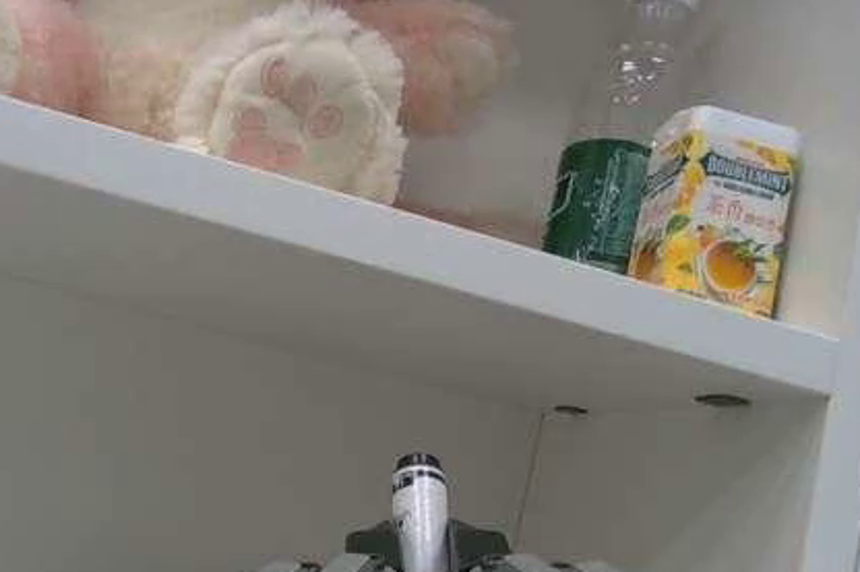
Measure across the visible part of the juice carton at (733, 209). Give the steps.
Real size ≈ 4.8 cm
Opposite edges: (645, 192), (783, 220)
Apparent size = √((783 - 645)² + (220 - 192)²) = 141 px
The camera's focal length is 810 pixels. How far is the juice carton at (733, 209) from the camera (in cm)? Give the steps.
Depth = focal length × real size / apparent size = 810 × 4.8 / 141 = 27.6 cm
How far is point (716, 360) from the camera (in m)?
0.24
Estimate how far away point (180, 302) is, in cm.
37.5
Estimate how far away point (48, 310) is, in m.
0.43
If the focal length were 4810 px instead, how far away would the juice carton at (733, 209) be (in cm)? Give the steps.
Depth = focal length × real size / apparent size = 4810 × 4.8 / 141 = 163.7 cm
